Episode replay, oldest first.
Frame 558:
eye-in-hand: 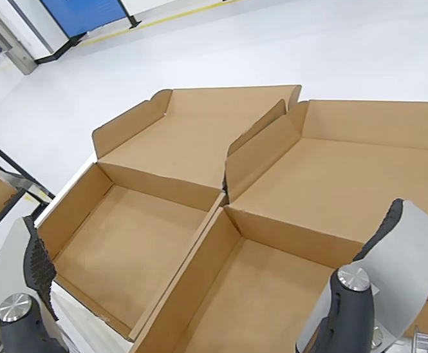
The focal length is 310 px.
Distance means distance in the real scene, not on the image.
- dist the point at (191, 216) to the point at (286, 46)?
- 1.84 m.
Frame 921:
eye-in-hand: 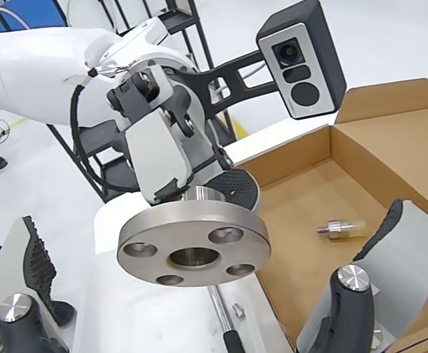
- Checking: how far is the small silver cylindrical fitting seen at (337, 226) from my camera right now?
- 0.41 m.
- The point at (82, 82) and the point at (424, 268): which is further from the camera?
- The point at (82, 82).
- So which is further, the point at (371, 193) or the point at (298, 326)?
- The point at (371, 193).
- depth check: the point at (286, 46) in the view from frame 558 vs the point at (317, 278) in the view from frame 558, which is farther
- The point at (286, 46) in the view from frame 558.
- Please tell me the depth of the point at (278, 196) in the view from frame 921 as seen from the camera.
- 0.50 m.
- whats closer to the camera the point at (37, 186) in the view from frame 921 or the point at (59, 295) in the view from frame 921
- The point at (59, 295) in the view from frame 921.
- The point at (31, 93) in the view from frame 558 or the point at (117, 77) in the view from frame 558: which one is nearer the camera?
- The point at (117, 77) in the view from frame 558.
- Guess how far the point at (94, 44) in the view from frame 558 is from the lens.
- 3.90 m.
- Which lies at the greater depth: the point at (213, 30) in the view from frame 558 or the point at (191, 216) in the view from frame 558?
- The point at (213, 30) in the view from frame 558.
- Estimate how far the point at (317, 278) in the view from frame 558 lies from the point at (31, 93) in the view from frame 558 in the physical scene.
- 4.05 m.
